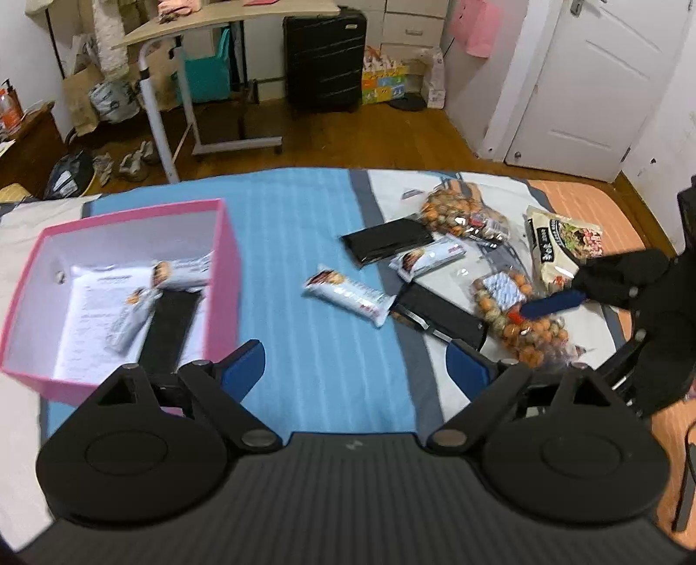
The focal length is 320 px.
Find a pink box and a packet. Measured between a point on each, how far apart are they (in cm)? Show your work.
Pink box: at (185, 230), depth ≈ 33.9 cm
Packet: at (329, 285), depth ≈ 37.0 cm
Gap in the image plane ≈ 18.0 cm
Depth gap = 37.0 − 33.9 = 3.1 cm
Straight-line distance = √(gap in the image plane² + depth gap²) = √(18.0² + 3.1²) = 18.3 cm
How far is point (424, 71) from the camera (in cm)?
153.5
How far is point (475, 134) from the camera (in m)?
1.347
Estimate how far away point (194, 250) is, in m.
0.366
